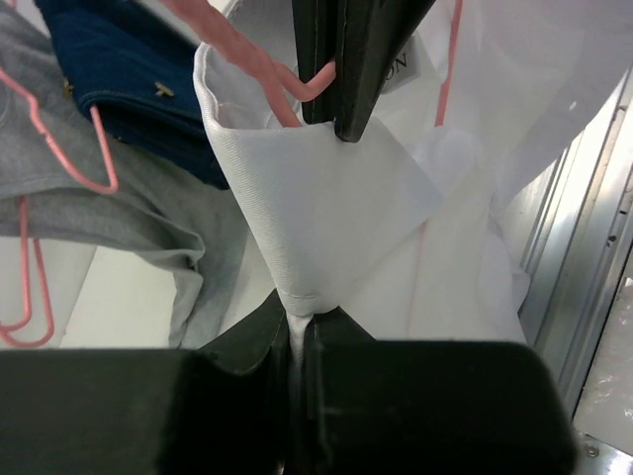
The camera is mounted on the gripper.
Prompt: camera to pixel (180, 204) distance pls
Response: Approx. 49.6 cm.

Prompt: Can you tell me whether pixel (127, 282) or pixel (274, 220) is closer to the camera?
Response: Pixel (274, 220).

Prompt: closest to cam between pixel (131, 344) and pixel (142, 101)?
Response: Pixel (142, 101).

Prompt: please estimate depth for pixel (79, 310)
Response: Approx. 71.5 cm.

Prompt: Depth estimate for pixel (132, 316), please.
Response: Approx. 64.3 cm.

Prompt: Find the real distance, not the image one, between pixel (132, 316) and pixel (274, 220).
Response: Approx. 64.4 cm.

Prompt: Between pixel (131, 344) and pixel (127, 282), how far is it?
Response: Approx. 10.7 cm.

